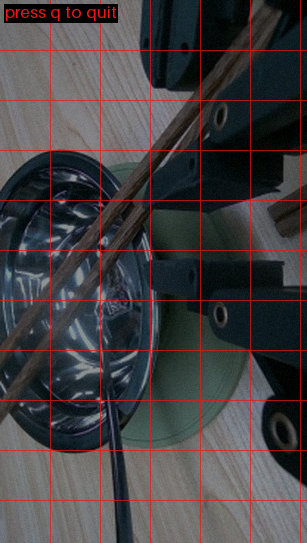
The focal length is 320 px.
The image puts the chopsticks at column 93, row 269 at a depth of 4.4 inches.
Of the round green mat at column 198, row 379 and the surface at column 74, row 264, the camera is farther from the round green mat at column 198, row 379.
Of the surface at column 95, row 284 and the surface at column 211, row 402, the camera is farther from the surface at column 211, row 402.
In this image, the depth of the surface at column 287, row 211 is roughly 5.0 inches.
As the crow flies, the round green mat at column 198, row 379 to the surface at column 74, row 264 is 3.2 inches.
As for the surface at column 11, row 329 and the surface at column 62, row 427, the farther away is the surface at column 11, row 329.
